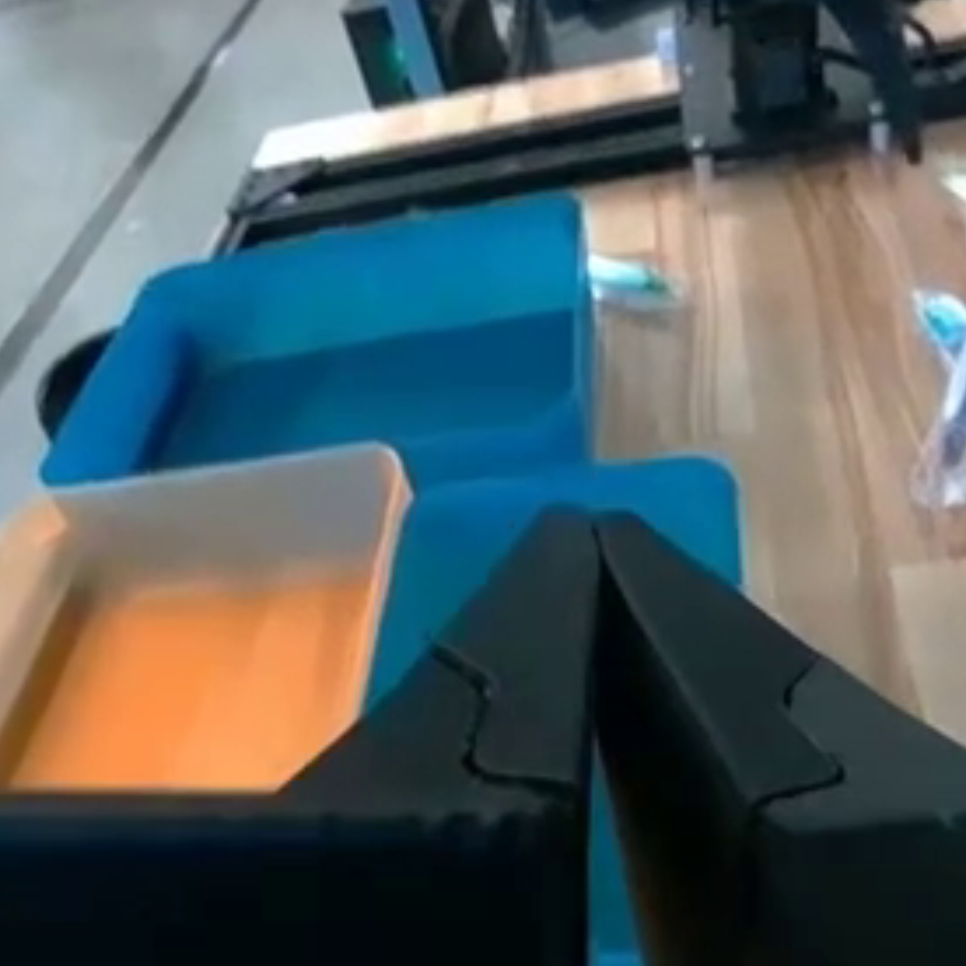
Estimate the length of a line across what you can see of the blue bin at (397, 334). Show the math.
Actual size ≈ 27.4 cm
Edges: (71, 408), (589, 324)
Apparent size = √((589 − 71)² + (408 − 324)²) = 525 px
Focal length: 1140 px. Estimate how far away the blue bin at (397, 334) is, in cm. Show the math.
Depth = focal length × actual size / apparent size = 1140 × 27.4 / 525 = 59.5 cm
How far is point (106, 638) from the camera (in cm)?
52.2
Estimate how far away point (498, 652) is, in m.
0.075
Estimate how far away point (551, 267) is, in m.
0.627
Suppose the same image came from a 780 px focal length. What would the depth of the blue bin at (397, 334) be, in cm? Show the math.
Depth = focal length × actual size / apparent size = 780 × 27.4 / 525 = 40.7 cm
